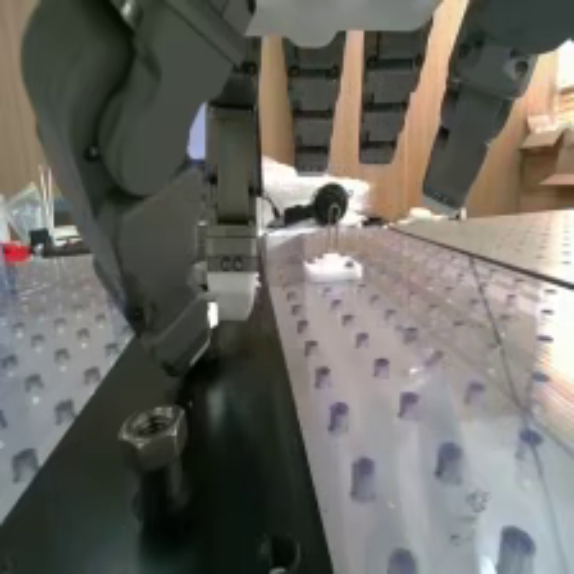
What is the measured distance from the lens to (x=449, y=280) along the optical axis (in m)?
0.24

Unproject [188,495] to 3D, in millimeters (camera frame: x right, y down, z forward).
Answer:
(-23, 36, 79)

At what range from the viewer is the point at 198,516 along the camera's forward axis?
7.4 centimetres

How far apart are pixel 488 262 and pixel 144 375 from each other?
25.8 centimetres

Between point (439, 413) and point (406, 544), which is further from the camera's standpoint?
point (439, 413)

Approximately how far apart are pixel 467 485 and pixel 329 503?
35 mm

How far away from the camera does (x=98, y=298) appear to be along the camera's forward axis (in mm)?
262

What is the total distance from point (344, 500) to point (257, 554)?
1.10 inches

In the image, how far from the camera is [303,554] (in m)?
0.06

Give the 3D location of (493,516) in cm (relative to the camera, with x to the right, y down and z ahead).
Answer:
(4.5, 3.9, 7.8)

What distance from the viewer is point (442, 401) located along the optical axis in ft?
0.39

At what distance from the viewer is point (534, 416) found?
4.23 inches

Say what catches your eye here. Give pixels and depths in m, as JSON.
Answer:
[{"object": "metal hex nut", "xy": [155, 436], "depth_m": 0.072}]

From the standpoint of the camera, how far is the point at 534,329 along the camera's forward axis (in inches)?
6.42

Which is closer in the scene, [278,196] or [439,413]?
[439,413]

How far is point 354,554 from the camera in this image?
7.3cm

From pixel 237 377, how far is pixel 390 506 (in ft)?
0.20

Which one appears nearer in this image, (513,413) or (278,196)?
(513,413)
